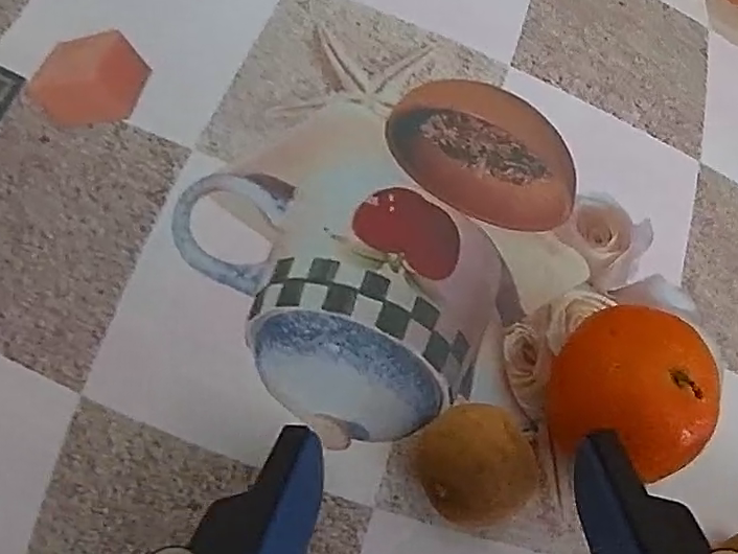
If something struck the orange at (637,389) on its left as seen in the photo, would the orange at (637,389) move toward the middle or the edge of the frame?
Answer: The edge
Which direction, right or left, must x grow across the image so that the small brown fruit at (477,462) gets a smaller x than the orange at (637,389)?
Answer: Right
